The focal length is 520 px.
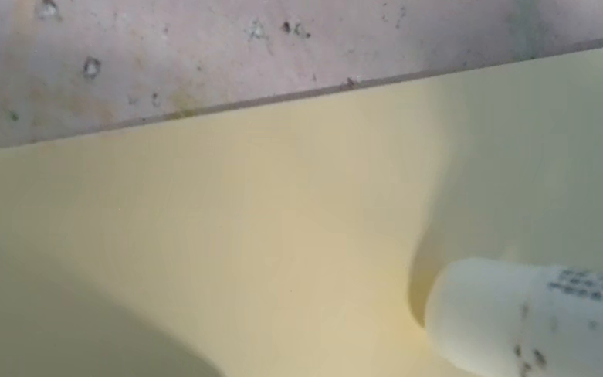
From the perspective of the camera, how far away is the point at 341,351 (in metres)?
0.119

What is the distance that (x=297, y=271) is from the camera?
0.357 feet

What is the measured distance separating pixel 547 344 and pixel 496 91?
2.63 inches

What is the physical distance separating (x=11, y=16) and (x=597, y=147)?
0.179 m

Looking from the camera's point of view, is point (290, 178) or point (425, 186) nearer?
point (290, 178)

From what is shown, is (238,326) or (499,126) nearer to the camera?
(238,326)

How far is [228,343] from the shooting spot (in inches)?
3.94

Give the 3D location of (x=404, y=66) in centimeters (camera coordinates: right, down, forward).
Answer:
(2.3, -2.7, 12.6)

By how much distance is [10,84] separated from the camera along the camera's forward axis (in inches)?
2.84

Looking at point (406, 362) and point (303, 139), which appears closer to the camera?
point (303, 139)

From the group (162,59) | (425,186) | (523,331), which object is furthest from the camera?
(425,186)

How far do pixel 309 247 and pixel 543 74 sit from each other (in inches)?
3.74

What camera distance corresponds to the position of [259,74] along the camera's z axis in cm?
10.0

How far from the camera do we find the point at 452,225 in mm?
139

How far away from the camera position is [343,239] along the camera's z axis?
116mm

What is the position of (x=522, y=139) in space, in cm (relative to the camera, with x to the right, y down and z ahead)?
(6.0, -1.3, 15.6)

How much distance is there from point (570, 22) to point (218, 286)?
0.139m

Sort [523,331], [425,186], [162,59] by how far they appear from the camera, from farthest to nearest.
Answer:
[425,186], [523,331], [162,59]

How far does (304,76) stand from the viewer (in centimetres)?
10.7

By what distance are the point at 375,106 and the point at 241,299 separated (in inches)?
1.96

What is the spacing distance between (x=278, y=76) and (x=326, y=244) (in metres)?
0.035

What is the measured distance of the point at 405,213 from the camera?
0.419 feet

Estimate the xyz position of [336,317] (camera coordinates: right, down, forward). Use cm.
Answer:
(0.6, 2.6, 11.7)
